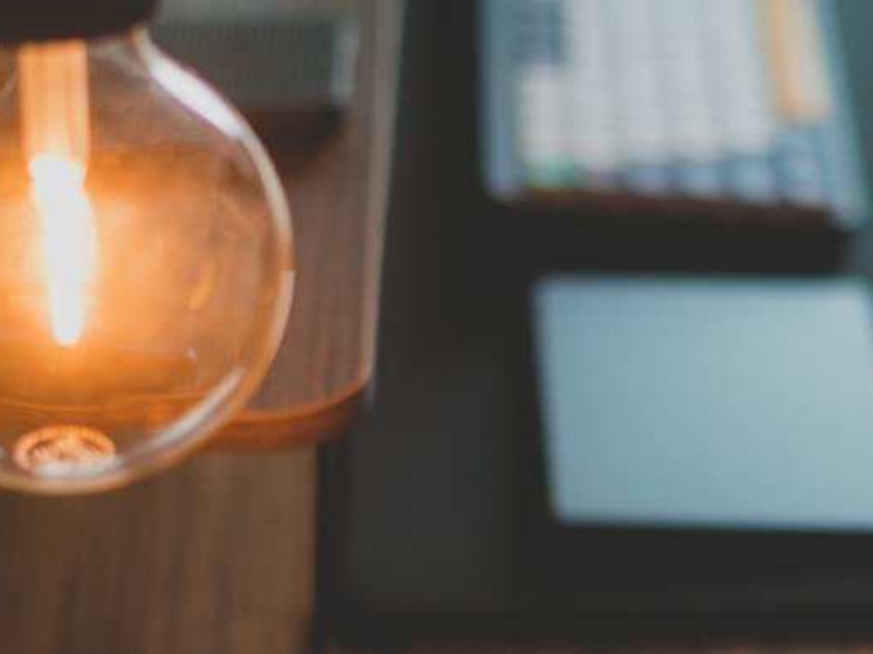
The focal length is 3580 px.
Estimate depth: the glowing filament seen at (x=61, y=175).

0.698 meters.

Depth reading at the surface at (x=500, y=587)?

1.025 meters.

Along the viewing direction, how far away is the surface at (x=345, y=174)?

1.050 meters.

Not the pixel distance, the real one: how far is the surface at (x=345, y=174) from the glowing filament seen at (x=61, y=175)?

0.354 meters.

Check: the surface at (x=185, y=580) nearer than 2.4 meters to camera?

Yes.

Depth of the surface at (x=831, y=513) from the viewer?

1.049 meters.

